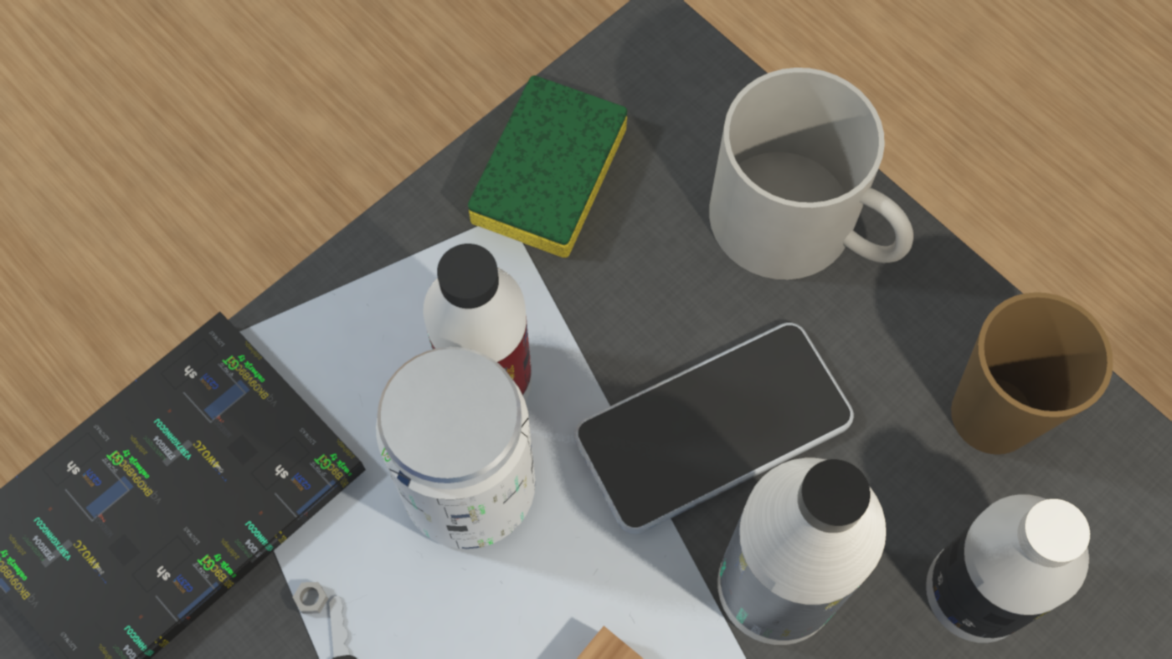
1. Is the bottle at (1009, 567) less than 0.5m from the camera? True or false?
False.
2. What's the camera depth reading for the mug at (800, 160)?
Around 0.878m.
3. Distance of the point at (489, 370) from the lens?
About 0.686m from the camera.
